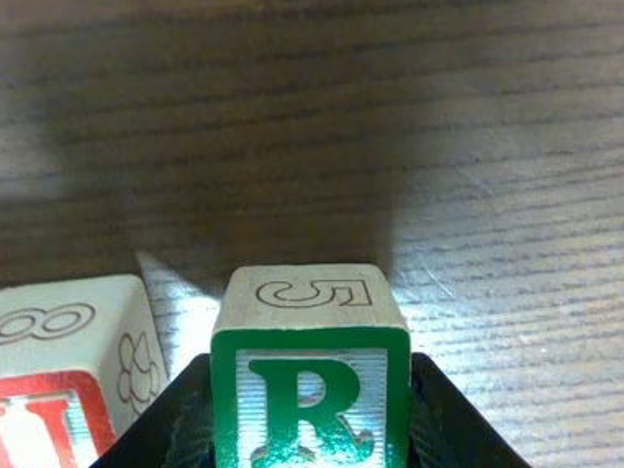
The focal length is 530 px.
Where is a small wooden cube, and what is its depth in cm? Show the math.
Pixel: (310, 342)
Endpoints: (212, 378), (408, 378)
Span in the image = 408 - 212 = 196 px
Real span ~ 2.9 cm
Depth = focal length * real span / span in the image = 530 * 2.9 / 196 = 7.8 cm
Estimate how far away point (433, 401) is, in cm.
7.5
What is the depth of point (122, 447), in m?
0.065
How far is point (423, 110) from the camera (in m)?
0.098
